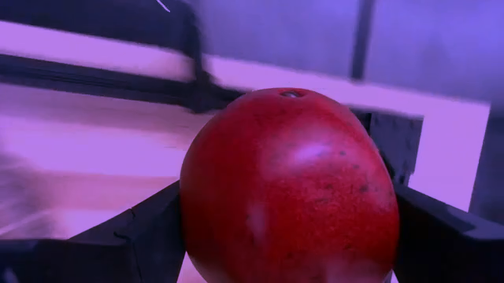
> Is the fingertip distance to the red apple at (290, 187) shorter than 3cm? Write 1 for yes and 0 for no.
0
